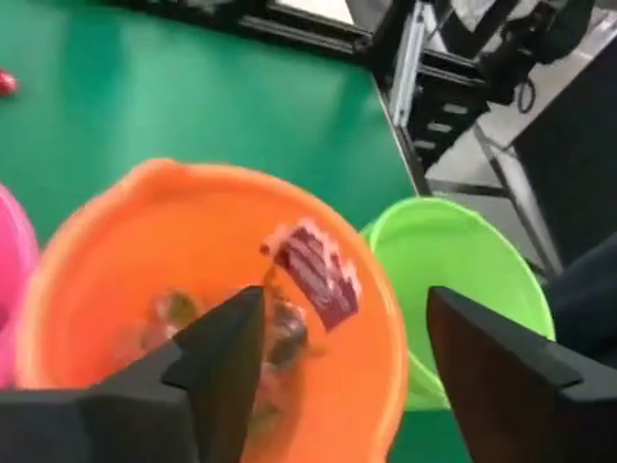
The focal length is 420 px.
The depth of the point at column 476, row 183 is 213.8 cm.
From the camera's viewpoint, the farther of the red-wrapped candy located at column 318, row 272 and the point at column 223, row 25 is the point at column 223, row 25.
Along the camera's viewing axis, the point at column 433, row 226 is 32.8 cm out.
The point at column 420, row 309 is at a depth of 35.4 cm.
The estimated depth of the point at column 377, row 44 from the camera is 56.8 cm.
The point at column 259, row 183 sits 23.0 cm from the camera.
